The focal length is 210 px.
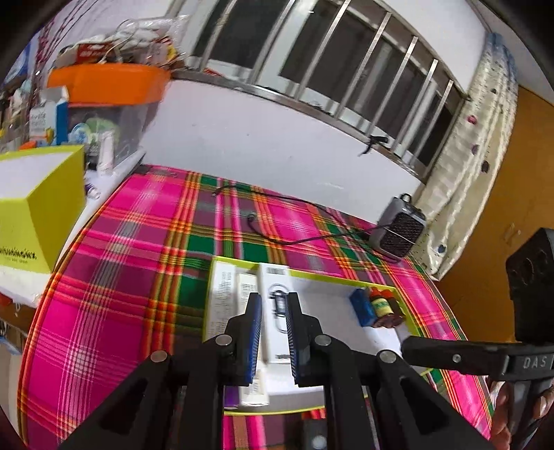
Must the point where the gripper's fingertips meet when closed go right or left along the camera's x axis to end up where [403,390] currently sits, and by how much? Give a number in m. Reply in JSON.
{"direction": "right", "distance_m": 0.041}

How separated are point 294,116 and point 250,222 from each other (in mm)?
382

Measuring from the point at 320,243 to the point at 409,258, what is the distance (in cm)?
33.9

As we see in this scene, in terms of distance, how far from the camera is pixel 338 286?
10.61 inches

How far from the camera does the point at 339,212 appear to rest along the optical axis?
0.549 metres

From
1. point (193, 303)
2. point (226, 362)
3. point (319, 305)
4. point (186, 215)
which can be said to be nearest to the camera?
point (226, 362)

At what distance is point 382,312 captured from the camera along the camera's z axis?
0.246m

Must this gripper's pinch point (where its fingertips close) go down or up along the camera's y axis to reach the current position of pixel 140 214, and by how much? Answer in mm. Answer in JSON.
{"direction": "up", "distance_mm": 77}

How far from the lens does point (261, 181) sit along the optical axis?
0.630 meters

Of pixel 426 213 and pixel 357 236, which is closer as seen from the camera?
pixel 357 236

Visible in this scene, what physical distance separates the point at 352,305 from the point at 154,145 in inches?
23.82

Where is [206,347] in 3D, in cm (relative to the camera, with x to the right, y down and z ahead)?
(-2.7, 4.1, 7.4)

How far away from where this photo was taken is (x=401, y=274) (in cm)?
42.1

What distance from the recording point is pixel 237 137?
20.88 inches

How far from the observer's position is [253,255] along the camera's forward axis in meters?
0.287

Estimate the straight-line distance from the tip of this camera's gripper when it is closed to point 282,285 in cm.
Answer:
7.1

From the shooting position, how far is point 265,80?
1.627 ft

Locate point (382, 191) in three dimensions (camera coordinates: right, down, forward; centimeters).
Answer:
(43.4, -20.7, 75.5)

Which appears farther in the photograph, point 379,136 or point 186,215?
point 379,136

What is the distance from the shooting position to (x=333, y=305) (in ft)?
0.874

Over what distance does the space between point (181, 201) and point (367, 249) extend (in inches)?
15.27

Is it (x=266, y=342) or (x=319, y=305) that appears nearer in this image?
(x=266, y=342)

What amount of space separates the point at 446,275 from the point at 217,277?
1.188m

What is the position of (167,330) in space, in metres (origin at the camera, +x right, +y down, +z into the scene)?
(-0.098, 0.080, 0.165)

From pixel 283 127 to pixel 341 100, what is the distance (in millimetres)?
213

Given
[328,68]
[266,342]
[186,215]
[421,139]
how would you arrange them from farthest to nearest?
[421,139], [328,68], [186,215], [266,342]

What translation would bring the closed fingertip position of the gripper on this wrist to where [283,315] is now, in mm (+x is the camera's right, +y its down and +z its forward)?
(8, 27, 43)
